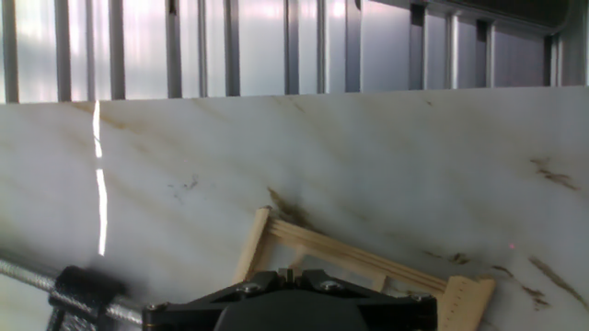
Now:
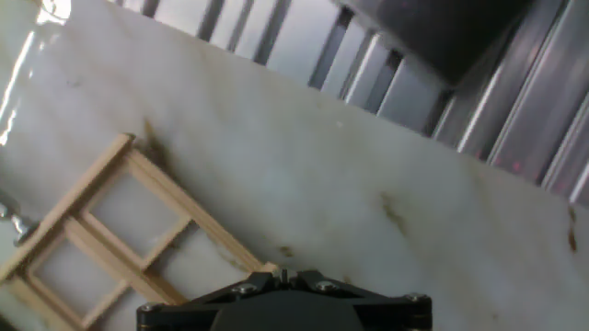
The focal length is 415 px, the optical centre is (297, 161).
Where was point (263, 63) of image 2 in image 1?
[357, 89]
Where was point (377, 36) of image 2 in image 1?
[456, 15]
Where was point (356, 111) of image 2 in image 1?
[469, 92]
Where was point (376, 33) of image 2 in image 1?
[455, 13]
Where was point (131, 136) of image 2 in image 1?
[268, 208]
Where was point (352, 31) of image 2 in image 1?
[431, 22]
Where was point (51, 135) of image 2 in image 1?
[187, 242]
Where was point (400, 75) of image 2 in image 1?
[497, 40]
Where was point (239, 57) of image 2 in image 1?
[331, 94]
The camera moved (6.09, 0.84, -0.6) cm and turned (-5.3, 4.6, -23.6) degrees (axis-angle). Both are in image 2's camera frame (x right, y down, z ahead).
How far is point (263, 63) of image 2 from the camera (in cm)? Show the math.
In image 1: (357, 89)
Lens distortion: small
Corrected for the turn = (357, 89) rotated by (5.3, -4.6, 23.6) degrees = (357, 75)
Shift in x = 357 - 263 = 94 px
Pixels from centre = 357 - 297 = 60 px
Depth = (focal length * move right - pixels from centre * move ahead) / shift = (415 * 6.09 - 60 * (-0.6)) / 94 = (2527.35 - (-36)) / 94 = 2563.35 / 94 = 27.3 cm
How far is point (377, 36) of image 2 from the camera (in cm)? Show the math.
In image 1: (456, 15)
Lens distortion: small
Corrected for the turn = (456, 15) rotated by (5.3, -4.6, 23.6) degrees = (476, 47)
Shift in x = 476 - 377 = 99 px
Pixels from centre = 476 - 297 = 179 px
Depth = (focal length * move right - pixels from centre * move ahead) / shift = (415 * 6.09 - 179 * (-0.6)) / 99 = (2527.35 - (-107.4)) / 99 = 2634.75 / 99 = 26.6 cm
